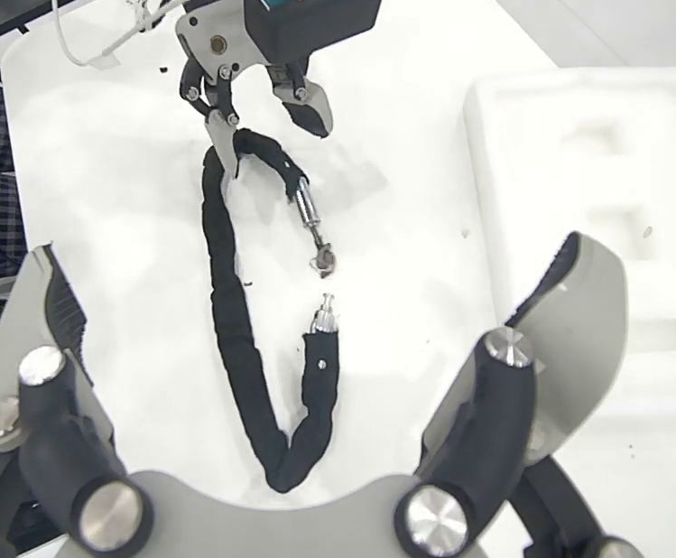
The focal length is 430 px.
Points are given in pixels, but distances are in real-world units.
Between pixel (654, 38) and pixel (643, 39), the distance is 3.2 cm.
Comparing how far pixel (667, 87) and pixel (643, 39) are from the camera, the nearer is pixel (667, 87).
The image puts pixel (673, 41) at a depth of 117.8 cm.
The estimated distance from pixel (489, 116) to pixel (667, 87) is 18.0 cm.
